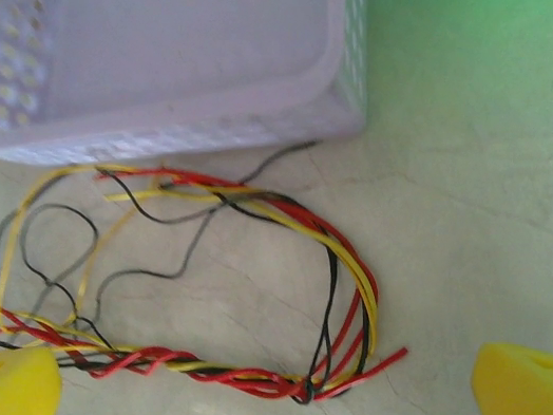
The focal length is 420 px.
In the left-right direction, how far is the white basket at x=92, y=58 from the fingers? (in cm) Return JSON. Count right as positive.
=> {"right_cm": -12.2}
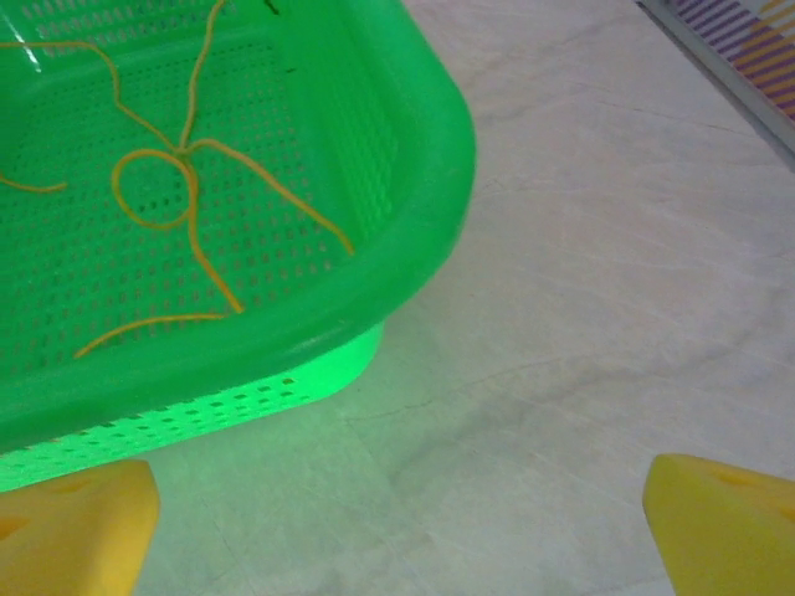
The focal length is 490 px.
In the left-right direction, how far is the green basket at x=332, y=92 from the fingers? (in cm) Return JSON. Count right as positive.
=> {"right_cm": -3.1}
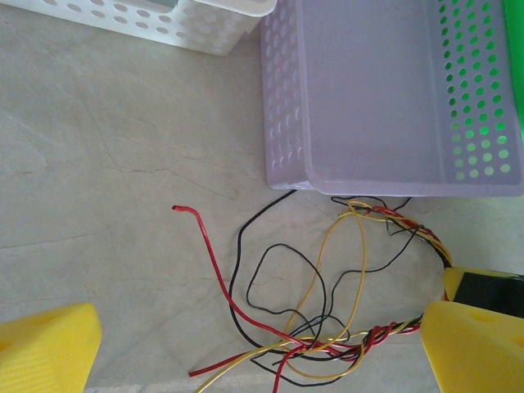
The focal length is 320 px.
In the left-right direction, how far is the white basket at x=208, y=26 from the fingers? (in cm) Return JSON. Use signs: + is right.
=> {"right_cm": -3.6}
